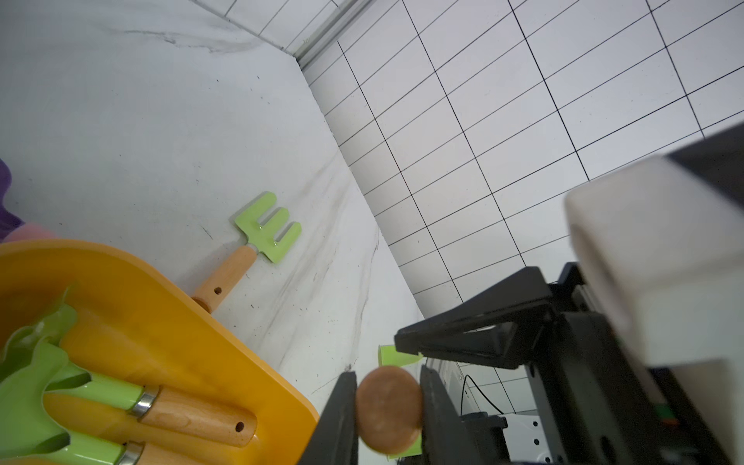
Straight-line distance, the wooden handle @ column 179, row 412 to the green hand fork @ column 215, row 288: 8.8 centimeters.
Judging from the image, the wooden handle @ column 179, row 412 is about 7.6 centimeters long.
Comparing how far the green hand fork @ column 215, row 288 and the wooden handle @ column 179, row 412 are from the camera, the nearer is the wooden handle.
